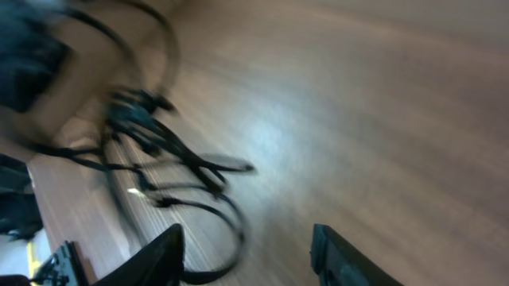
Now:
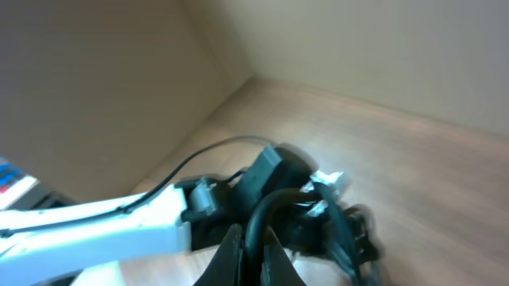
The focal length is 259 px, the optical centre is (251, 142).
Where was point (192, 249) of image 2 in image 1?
moved
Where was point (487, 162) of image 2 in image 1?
[462, 75]
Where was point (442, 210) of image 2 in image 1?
[397, 137]
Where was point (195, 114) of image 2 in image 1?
[125, 33]
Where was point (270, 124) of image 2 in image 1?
[211, 42]
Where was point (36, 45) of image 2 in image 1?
out of view
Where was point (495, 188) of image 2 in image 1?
[465, 108]
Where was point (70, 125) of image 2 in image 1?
out of view
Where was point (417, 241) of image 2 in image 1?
[361, 176]
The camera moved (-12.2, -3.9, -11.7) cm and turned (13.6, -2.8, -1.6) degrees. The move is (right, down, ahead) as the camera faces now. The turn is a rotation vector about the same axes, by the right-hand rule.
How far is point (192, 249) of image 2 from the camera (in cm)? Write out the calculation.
Same point in image 1: it moved, so can't triangulate
Depth by eye ~ 28.0 cm
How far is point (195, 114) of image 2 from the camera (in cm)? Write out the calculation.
Same point in image 1: (125, 33)
Lens distortion: small
Corrected for the turn = (125, 33) rotated by (-13.6, 2.8, 1.6) degrees = (150, 98)
Parallax in x = 150 - 195 = -45 px
Pixels from centre = 150 - 251 = -101 px
Depth = (focal length * move right - pixels from centre * move ahead) / parallax = (259 * (-12.2) - (-101) * (-11.7)) / (-45) = (-3159.8 - 1181.7) / (-45) = -4341.5 / (-45) = 96.5 cm
